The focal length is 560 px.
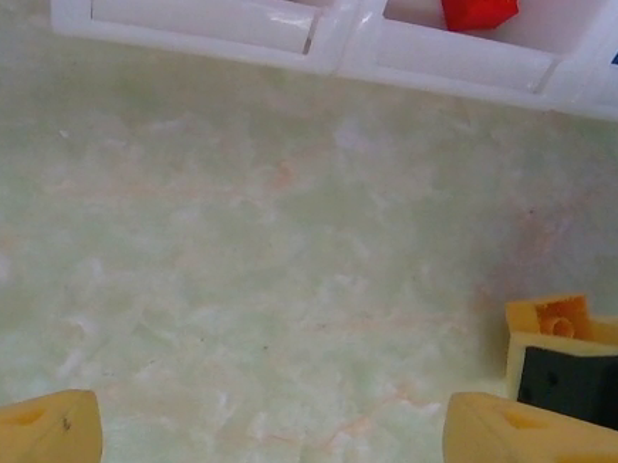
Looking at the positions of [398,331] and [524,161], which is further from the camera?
[524,161]

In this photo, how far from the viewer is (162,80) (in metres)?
0.251

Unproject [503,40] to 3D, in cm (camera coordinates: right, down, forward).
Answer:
(10.6, -10.5, 30.9)

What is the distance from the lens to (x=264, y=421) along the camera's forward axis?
0.250m

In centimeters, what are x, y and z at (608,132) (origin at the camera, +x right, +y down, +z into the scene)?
(17.6, -5.9, 34.0)

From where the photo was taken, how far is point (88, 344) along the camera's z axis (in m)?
0.228

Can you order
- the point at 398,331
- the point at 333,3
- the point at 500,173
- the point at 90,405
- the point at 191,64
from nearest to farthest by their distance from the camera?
the point at 90,405 → the point at 333,3 → the point at 191,64 → the point at 398,331 → the point at 500,173

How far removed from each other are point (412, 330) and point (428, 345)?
1.1 centimetres

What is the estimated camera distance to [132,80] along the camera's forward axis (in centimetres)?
24.6

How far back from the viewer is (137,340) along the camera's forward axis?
235 millimetres

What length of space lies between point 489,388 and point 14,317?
22.6cm

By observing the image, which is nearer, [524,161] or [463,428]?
[463,428]

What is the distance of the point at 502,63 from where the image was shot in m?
0.266

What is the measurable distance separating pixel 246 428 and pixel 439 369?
10.0cm

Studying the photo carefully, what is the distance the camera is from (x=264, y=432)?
249 millimetres

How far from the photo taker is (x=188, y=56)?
256 millimetres

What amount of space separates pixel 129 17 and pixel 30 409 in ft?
0.575

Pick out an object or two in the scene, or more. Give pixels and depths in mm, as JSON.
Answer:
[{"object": "containers", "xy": [223, 19], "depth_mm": 222}]
